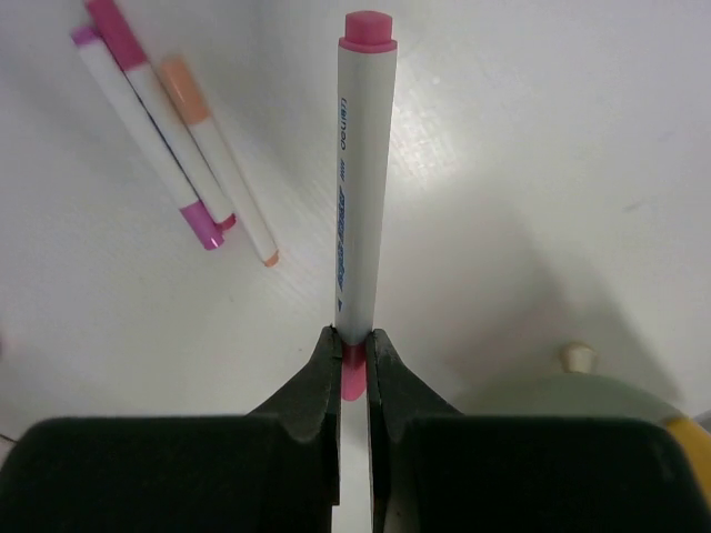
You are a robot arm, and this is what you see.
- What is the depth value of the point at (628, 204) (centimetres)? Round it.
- 28 cm
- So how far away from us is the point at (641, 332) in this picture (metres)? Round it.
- 0.35 m
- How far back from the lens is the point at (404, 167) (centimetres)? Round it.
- 25 cm
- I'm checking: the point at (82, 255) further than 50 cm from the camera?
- no
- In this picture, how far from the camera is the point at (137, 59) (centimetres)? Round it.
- 20 cm
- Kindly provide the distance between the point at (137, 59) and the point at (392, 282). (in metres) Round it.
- 0.19 m
